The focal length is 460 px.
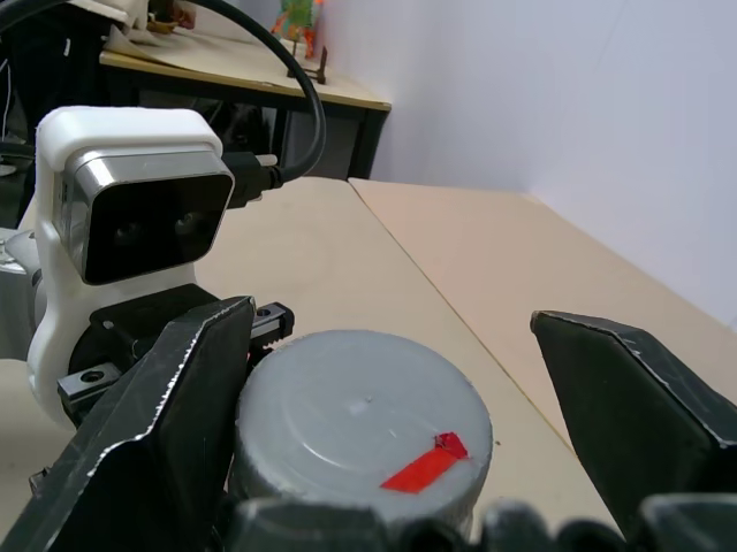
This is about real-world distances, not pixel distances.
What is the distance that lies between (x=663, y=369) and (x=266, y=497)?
6.2cm

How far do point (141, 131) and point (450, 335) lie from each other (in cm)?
34.4

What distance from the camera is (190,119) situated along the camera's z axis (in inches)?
5.36

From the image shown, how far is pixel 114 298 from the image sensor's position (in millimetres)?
146

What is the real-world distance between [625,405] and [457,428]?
0.027m

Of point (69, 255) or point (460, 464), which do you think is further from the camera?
point (69, 255)

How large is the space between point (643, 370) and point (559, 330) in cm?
2.3

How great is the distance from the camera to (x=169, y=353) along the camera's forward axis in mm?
68

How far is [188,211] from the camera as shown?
132mm

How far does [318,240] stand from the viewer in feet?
1.702

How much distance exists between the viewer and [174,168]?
12.1 centimetres

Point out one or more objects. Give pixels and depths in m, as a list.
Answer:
- lid [363, 430]: 0.074 m

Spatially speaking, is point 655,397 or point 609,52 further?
point 609,52

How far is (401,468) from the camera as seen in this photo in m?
0.069

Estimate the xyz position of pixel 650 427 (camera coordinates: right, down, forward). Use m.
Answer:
(0.042, 0.022, 0.066)

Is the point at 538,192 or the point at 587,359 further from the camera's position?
the point at 538,192

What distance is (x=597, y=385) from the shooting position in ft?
0.255

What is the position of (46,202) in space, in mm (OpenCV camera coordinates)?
(-86, -20, 123)
